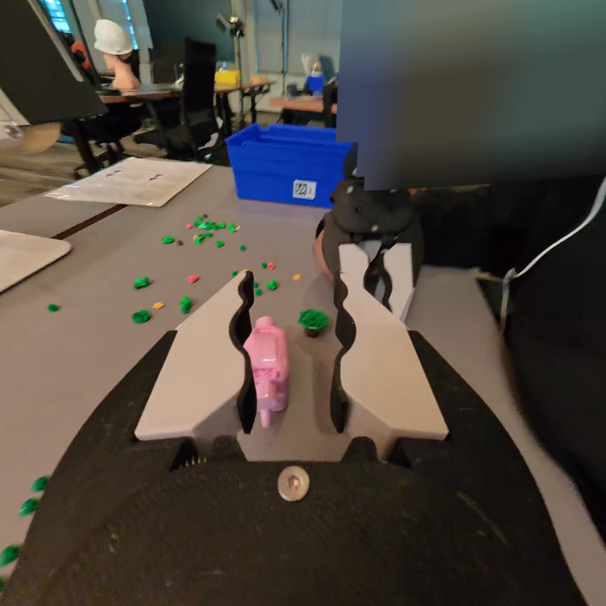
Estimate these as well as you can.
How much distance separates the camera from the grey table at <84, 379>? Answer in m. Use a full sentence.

The grey table at <84, 379> is at a depth of 0.216 m.

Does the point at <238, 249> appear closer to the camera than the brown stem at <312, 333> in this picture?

No.

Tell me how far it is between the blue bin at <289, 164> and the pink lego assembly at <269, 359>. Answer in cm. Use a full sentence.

The blue bin at <289, 164> and the pink lego assembly at <269, 359> are 40.3 cm apart.

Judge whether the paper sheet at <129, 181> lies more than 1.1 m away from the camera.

No.

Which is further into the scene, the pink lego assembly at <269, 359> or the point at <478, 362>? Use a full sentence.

Depth comparison of the pink lego assembly at <269, 359> and the point at <478, 362>: the farther is the point at <478, 362>.

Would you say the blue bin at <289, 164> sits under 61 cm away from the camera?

Yes.

